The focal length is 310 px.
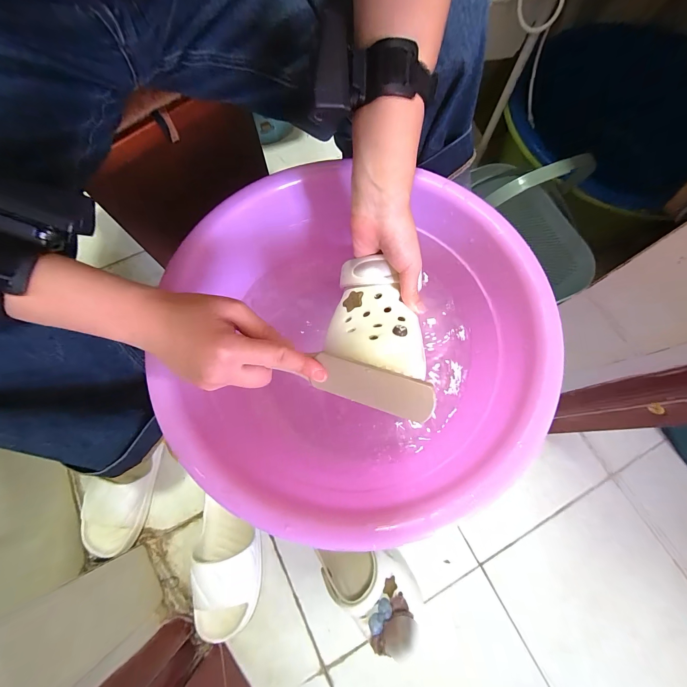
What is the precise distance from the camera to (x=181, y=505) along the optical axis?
1.841 ft

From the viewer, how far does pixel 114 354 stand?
41.0 cm

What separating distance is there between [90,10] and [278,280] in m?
0.310

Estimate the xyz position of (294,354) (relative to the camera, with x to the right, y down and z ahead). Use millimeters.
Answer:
(-39, 9, 241)

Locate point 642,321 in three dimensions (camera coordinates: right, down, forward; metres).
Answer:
(0.345, -0.026, 0.352)

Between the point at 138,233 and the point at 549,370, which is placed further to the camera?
the point at 138,233

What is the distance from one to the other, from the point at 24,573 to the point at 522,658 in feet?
2.535

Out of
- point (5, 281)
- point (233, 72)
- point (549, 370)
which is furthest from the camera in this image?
point (233, 72)

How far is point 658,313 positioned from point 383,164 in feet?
1.132

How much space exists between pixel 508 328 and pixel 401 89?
0.256m

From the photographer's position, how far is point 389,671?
49.2cm

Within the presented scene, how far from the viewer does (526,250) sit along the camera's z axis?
332 mm

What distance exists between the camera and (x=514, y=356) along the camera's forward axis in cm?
33.3

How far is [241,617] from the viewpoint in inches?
19.29

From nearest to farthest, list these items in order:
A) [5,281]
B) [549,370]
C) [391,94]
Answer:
[5,281] < [391,94] < [549,370]

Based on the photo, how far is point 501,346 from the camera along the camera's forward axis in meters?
0.356

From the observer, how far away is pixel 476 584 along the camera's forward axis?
0.519m

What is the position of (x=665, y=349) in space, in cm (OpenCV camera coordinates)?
(35.5, 0.6, 33.7)

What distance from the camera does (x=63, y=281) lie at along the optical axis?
8.07 inches

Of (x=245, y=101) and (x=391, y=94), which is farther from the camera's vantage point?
(x=245, y=101)

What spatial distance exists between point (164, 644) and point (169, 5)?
0.810 meters

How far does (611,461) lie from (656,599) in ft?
0.722
